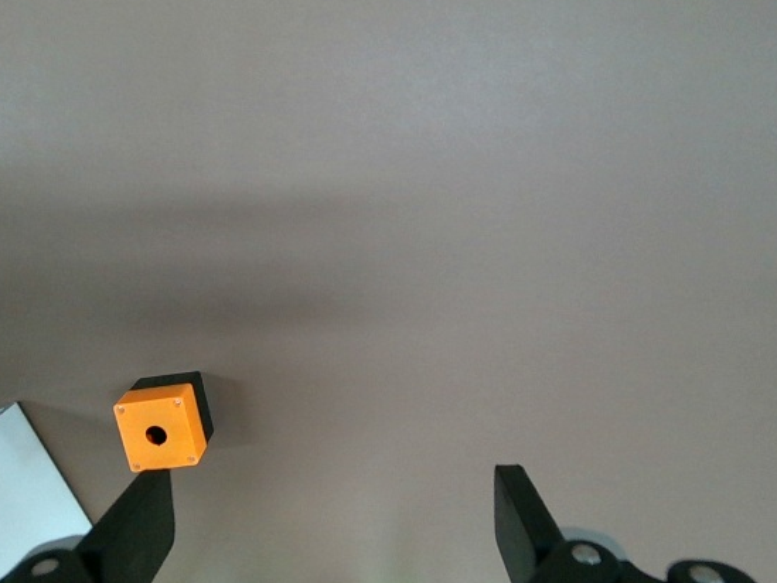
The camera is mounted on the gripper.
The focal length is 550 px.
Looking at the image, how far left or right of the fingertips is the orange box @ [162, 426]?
19.6 cm to the left.
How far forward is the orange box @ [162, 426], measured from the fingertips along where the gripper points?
Roughly 37.6 cm.
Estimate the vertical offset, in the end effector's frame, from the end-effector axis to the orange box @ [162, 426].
13.7 cm down.
